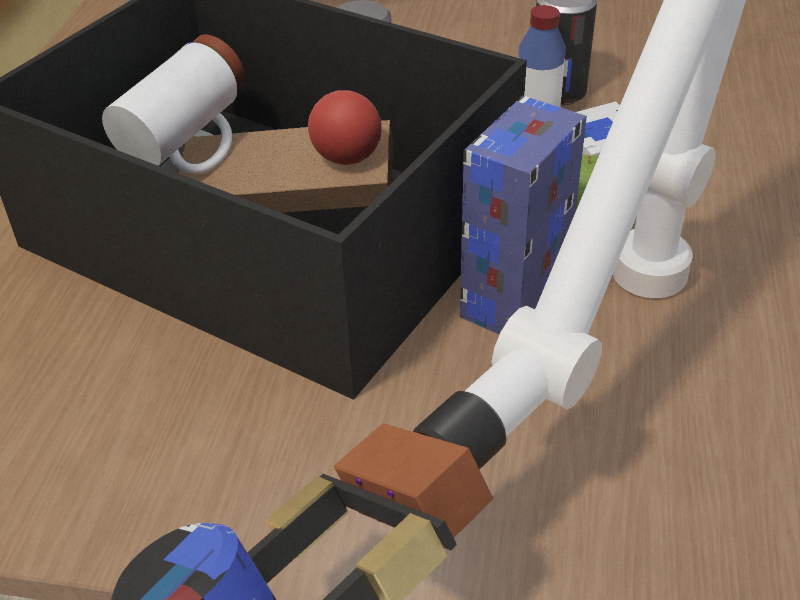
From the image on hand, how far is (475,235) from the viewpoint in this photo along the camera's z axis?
0.851 m

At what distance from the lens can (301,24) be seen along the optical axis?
103.8cm

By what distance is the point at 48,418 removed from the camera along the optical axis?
0.849 metres

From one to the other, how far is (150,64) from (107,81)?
0.204ft

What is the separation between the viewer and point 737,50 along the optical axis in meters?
1.266

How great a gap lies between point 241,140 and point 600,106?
404 mm

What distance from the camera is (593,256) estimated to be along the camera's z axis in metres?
0.698

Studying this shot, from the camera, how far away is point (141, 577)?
21.78 inches

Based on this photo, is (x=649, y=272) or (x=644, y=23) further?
(x=644, y=23)

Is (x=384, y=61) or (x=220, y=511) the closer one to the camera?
(x=220, y=511)

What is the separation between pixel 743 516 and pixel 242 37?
69.8cm

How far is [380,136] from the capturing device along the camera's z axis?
930 mm

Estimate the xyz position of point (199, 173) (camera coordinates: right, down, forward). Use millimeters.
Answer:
(-187, -118, 952)

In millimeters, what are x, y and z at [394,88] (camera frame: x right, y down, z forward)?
(-5, -211, 1022)

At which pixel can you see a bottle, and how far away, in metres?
[543,56], 1.077 metres

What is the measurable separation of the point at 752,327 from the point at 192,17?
663 millimetres

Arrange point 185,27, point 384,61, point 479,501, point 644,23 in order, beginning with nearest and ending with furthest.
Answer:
point 479,501 < point 384,61 < point 185,27 < point 644,23

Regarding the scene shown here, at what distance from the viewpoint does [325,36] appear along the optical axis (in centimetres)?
103.0
